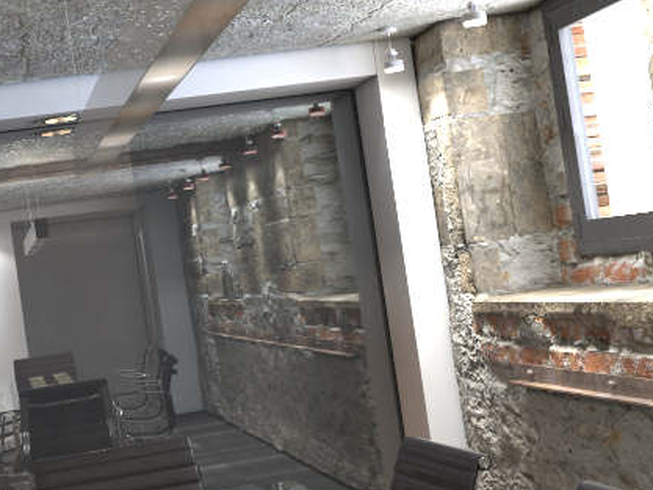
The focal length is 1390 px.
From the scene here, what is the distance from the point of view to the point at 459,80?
5.39 m

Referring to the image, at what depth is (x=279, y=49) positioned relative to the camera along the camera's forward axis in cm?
549

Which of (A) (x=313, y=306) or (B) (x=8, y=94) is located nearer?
(B) (x=8, y=94)

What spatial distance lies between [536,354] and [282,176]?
63.1 inches

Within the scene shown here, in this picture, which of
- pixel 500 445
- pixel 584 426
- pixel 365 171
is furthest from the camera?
pixel 365 171

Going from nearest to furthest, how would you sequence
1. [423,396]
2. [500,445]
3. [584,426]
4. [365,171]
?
[584,426] < [500,445] < [423,396] < [365,171]

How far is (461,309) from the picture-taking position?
18.1 feet

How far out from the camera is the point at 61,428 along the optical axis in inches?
224

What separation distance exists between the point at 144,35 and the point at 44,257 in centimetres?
386

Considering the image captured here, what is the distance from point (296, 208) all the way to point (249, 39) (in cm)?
101

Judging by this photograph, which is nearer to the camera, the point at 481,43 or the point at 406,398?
the point at 481,43

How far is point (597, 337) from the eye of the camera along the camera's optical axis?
14.3ft

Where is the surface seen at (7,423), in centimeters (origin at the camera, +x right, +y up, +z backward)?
(-131, -73, -564)

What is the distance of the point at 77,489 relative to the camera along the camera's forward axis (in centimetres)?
407

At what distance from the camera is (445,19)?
543cm

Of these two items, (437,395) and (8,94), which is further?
(437,395)

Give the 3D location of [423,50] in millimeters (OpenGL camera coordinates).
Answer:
(385, 776, -5578)

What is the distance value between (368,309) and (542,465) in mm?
1334

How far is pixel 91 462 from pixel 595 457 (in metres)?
1.58

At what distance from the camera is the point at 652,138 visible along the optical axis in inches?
183

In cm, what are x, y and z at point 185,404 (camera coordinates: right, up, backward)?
(-59, -67, -579)

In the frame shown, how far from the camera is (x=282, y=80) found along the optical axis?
5.55m

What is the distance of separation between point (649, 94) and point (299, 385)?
6.70 feet
